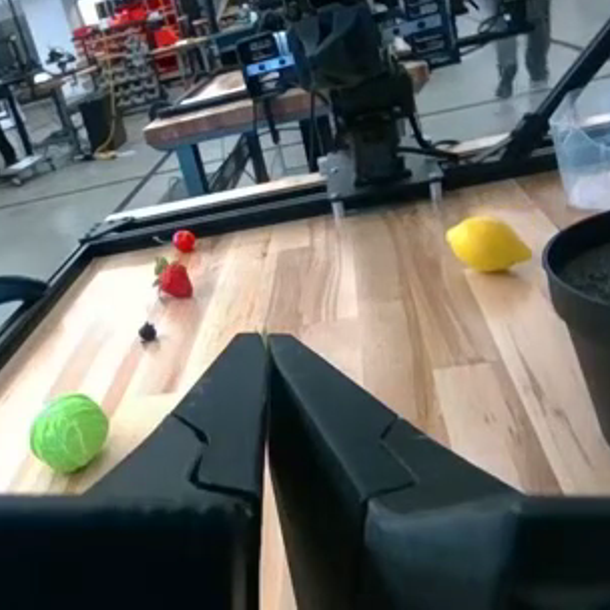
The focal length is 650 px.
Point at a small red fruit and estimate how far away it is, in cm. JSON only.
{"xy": [181, 239], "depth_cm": 72.6}
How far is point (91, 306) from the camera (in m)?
0.660
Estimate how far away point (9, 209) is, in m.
4.863
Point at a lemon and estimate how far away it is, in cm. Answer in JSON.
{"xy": [488, 247], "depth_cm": 50.7}
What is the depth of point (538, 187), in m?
0.645
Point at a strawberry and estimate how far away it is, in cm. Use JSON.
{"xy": [173, 281], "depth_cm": 61.6}
